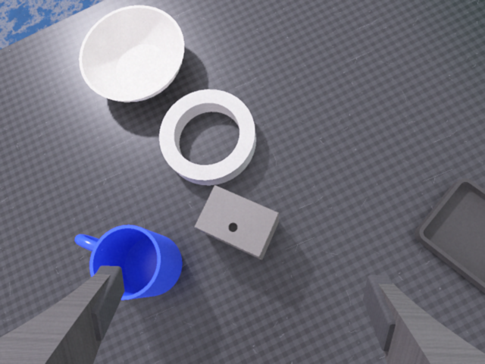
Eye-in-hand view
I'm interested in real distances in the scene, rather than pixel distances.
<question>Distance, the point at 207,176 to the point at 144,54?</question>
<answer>~19 cm</answer>
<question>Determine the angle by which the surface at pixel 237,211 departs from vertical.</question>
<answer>~90°</answer>
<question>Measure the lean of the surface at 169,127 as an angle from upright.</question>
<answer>~90°</answer>
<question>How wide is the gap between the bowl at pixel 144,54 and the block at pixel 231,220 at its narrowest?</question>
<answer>~14 cm</answer>
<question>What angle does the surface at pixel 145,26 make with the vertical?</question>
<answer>~39°</answer>
